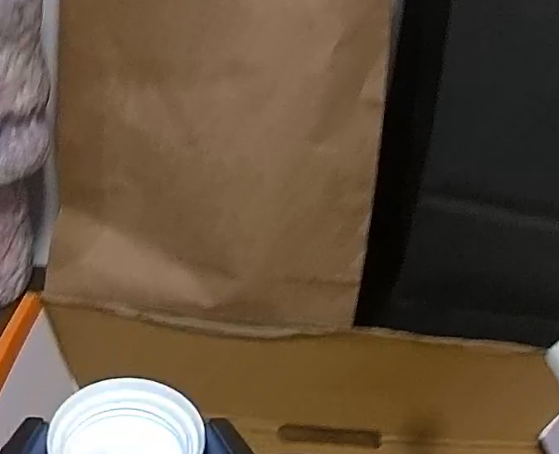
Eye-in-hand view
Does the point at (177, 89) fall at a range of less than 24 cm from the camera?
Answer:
nope
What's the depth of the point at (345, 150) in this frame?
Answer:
37.3 cm
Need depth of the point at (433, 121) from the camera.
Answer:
32.4 cm
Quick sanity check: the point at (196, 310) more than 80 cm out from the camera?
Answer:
nope
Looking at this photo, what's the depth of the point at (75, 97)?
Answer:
37.6 cm
